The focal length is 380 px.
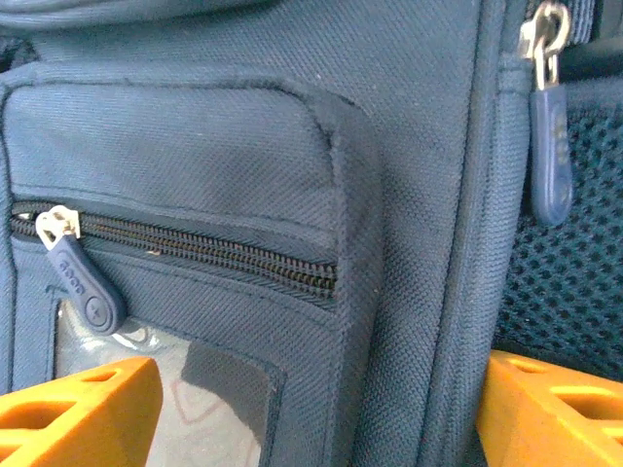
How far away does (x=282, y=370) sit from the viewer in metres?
0.092

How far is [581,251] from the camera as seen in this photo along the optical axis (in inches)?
3.39

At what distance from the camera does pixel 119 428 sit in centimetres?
7.4

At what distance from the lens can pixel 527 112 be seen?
76 millimetres

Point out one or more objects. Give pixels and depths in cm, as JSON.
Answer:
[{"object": "zip pocket", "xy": [185, 248], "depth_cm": 9.9}]

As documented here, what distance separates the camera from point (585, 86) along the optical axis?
0.266 feet

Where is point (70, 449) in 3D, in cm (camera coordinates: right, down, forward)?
(-3.8, 3.5, 6.0)

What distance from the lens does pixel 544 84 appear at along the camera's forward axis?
75 millimetres

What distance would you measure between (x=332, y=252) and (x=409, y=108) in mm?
36

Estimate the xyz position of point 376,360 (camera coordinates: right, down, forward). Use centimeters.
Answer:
(1.6, 3.0, 8.7)

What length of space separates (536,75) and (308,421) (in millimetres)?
90

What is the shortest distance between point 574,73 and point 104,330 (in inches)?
5.29

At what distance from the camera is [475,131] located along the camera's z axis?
0.076 metres

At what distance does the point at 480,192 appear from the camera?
0.251 feet

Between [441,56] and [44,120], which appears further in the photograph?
[44,120]

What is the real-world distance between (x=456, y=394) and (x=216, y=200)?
0.073 m

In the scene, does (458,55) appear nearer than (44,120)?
Yes

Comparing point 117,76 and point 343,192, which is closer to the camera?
point 343,192
